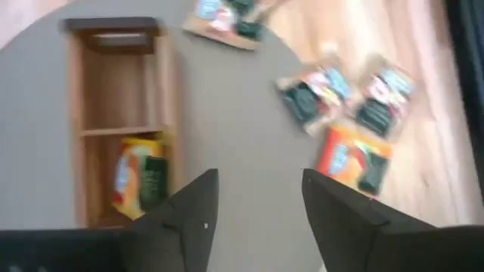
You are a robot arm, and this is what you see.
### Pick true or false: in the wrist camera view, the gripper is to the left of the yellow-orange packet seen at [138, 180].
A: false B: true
A: false

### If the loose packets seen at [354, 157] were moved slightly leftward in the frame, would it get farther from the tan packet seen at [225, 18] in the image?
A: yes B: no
B: no

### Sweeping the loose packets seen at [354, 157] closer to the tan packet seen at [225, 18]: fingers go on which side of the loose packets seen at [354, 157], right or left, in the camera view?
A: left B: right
B: right

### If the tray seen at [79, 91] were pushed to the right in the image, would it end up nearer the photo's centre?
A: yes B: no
A: yes

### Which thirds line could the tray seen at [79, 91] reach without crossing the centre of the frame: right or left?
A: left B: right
A: left

